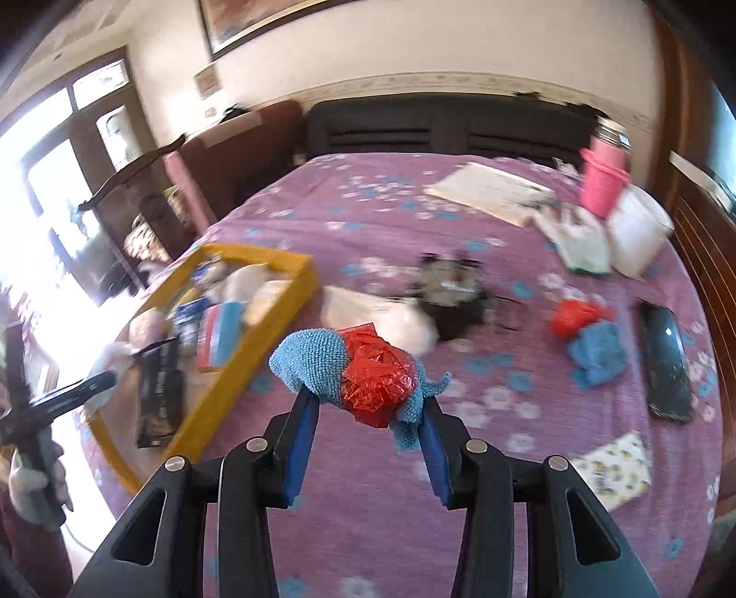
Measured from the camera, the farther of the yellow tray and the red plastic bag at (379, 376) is the yellow tray.
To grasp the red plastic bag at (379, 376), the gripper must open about 2.9 cm.
